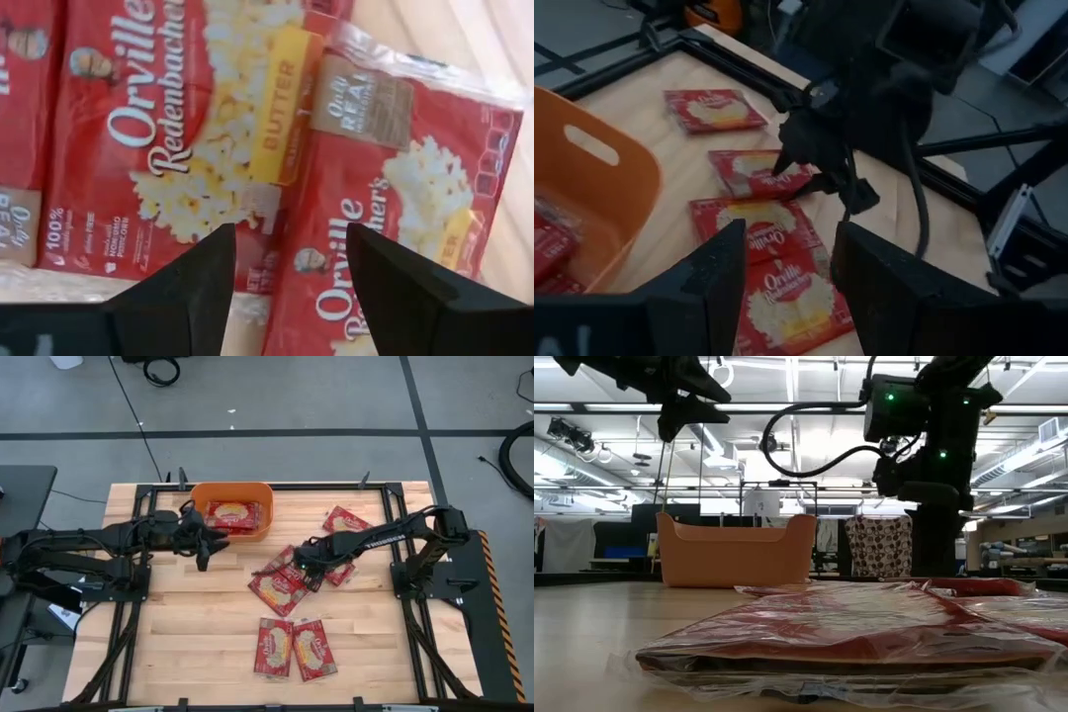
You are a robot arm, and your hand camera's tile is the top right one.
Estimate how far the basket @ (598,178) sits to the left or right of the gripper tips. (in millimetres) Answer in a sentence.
Relative to the jaws, the side-to-side position of the basket @ (598,178) is 175 millimeters to the left.
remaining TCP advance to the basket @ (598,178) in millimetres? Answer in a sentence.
The approach depth from the fingertips to the basket @ (598,178) is about 194 millimeters.
